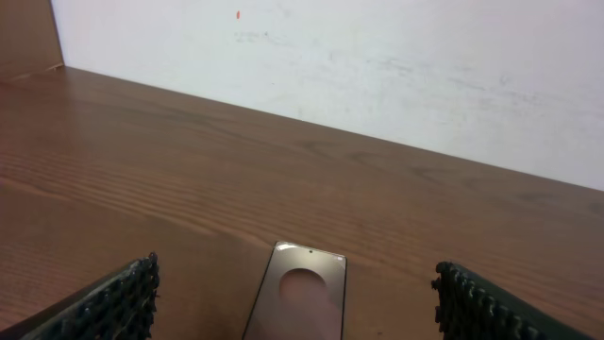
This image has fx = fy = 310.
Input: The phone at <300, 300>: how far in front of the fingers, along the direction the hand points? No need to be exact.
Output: 13 centimetres
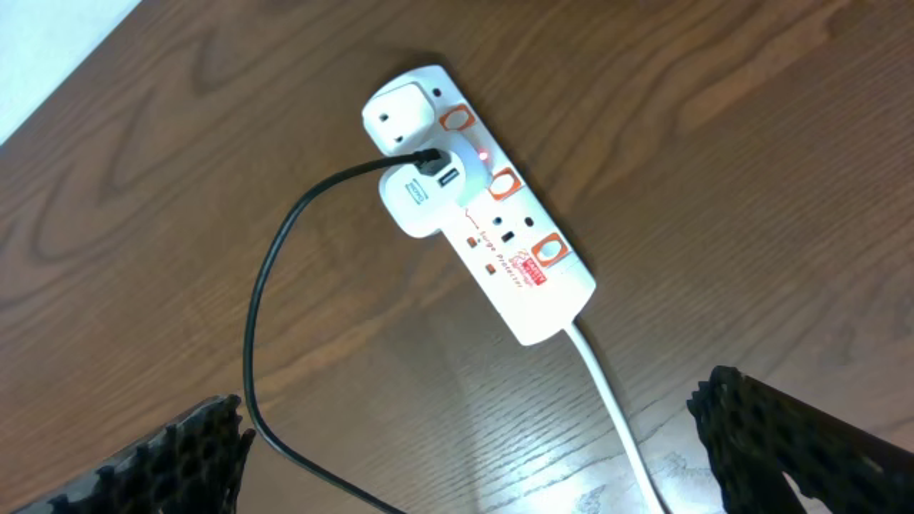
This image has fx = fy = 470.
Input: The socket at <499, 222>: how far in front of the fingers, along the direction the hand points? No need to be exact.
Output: 22 centimetres
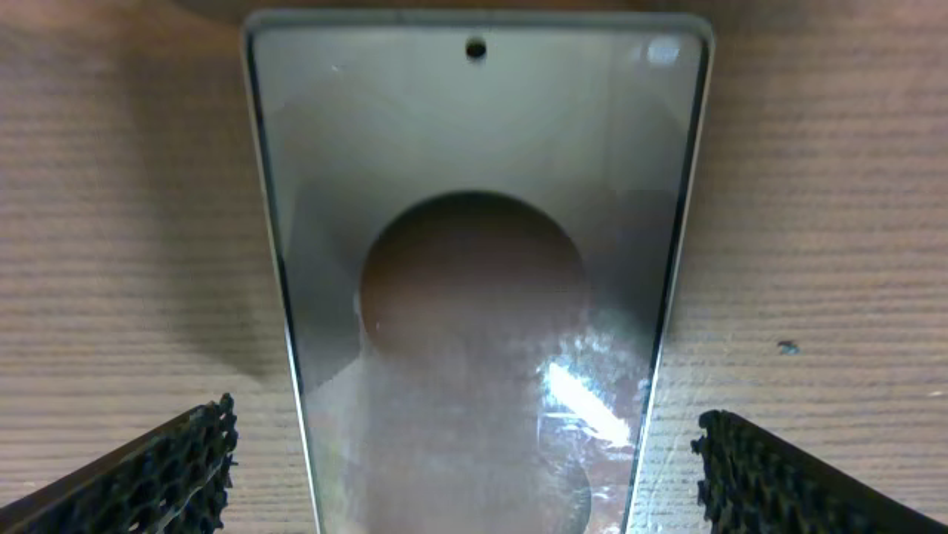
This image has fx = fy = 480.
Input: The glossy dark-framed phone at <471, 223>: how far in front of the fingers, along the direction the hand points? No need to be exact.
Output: 2 centimetres
